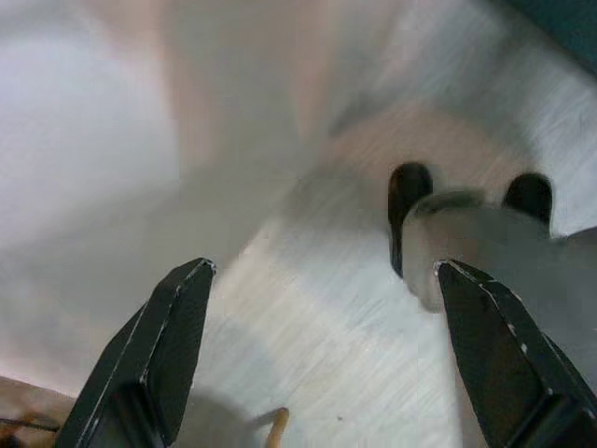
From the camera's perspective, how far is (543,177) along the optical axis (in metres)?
0.558

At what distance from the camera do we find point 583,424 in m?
0.063

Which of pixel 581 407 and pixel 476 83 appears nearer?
pixel 581 407

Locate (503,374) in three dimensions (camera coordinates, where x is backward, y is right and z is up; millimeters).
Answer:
(-78, 42, -31)

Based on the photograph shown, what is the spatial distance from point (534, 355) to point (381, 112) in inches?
20.87

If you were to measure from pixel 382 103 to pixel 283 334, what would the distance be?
16.31 inches

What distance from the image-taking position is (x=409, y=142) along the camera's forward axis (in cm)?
57.5

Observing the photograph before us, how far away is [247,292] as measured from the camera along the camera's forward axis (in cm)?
64.3

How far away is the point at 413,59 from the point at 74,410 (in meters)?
0.587

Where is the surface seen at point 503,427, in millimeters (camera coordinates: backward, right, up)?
(-78, 42, -42)

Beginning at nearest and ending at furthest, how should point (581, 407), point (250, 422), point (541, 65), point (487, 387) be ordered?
point (581, 407), point (487, 387), point (541, 65), point (250, 422)

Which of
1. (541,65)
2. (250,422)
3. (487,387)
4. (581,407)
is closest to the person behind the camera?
(581,407)

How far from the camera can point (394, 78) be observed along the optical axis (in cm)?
55.2

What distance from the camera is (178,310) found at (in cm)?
8.3

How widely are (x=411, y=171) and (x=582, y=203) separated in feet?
0.911

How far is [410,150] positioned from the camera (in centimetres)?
57.7

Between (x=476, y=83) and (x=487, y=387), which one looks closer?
(x=487, y=387)

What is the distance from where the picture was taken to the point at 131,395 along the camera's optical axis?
6.7cm

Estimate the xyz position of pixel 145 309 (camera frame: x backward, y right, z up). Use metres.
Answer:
(-0.080, -0.033, -0.018)

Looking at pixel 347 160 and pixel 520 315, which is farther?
pixel 347 160

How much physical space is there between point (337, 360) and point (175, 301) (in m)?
0.625

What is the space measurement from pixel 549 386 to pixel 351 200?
0.534 m

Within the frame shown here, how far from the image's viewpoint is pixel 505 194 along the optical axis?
573 mm
